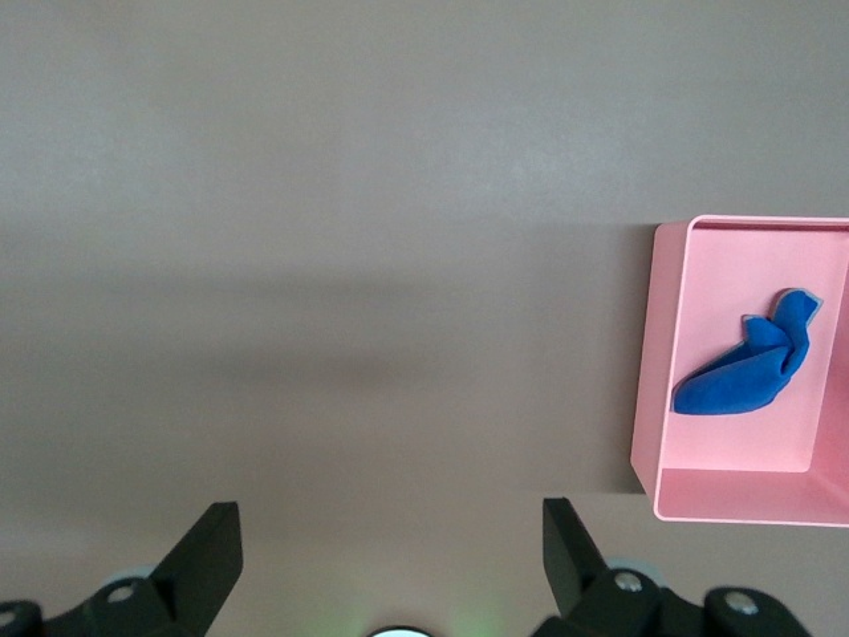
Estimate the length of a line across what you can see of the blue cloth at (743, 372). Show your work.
Real size ≈ 18.1 cm
Edge pixels: (705, 414), (815, 297)
Size in pixels = √((815 - 705)² + (414 - 297)²) = 161 px
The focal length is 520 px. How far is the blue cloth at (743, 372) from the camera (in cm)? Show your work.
Distance from the camera = focal length · real size / size in pixels = 520 · 18.1 / 161 = 58.5 cm
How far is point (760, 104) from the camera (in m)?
0.551
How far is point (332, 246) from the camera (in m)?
0.602
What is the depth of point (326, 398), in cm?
64.2
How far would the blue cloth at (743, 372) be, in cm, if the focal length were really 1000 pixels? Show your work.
Distance from the camera = focal length · real size / size in pixels = 1000 · 18.1 / 161 = 112.4 cm
